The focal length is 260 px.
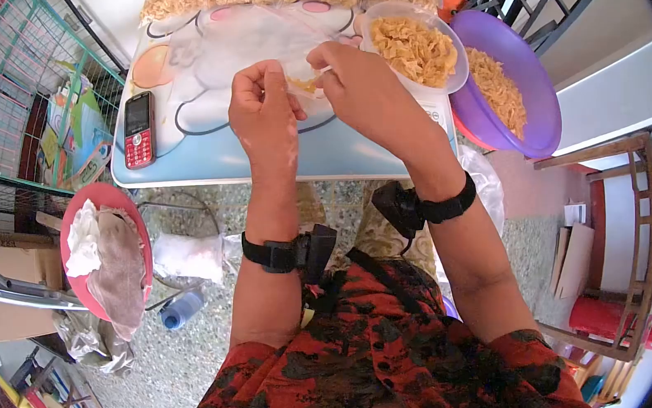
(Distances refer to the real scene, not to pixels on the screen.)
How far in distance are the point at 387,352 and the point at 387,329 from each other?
36 millimetres

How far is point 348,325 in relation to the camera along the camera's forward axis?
10.84 inches

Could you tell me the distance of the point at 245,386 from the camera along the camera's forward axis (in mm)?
183

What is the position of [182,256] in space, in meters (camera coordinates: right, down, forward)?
(-0.447, 0.170, 0.696)

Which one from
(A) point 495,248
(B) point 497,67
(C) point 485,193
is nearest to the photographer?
(A) point 495,248

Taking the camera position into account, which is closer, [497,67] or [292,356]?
[292,356]

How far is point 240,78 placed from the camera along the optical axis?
0.782 ft

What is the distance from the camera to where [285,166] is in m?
0.24

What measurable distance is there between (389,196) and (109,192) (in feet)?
1.82

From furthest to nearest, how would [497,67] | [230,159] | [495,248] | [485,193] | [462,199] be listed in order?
[485,193] > [497,67] > [230,159] > [495,248] > [462,199]

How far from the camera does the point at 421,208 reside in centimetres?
24.1

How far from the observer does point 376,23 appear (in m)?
0.29

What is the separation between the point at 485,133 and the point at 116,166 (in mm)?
689

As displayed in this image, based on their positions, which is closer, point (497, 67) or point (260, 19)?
point (260, 19)

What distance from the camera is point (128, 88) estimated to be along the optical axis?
0.32 metres

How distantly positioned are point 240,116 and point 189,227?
2.380 feet

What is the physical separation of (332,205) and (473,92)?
0.61 metres

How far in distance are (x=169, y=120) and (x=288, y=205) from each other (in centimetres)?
24.9

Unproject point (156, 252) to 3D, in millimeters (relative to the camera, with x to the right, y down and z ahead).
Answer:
(-577, 174, 723)

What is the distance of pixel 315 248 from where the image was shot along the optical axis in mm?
297

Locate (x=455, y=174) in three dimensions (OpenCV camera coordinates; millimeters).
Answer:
(119, -26, 211)

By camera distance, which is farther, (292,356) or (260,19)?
(260,19)

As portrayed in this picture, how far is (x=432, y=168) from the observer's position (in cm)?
20.6
